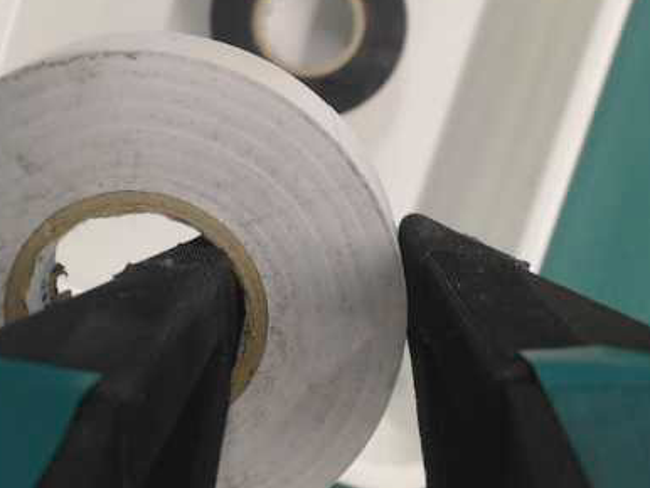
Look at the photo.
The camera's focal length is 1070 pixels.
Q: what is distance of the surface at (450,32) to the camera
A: 38.1 centimeters
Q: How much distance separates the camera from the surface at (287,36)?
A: 37.5 centimeters
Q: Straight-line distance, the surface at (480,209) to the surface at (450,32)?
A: 6.4 centimeters
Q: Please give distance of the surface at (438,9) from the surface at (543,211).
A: 8.5 centimeters
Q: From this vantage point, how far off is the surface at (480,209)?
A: 37.8 centimeters
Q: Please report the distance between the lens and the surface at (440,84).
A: 38.4 centimeters
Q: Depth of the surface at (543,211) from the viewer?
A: 34.8 centimeters
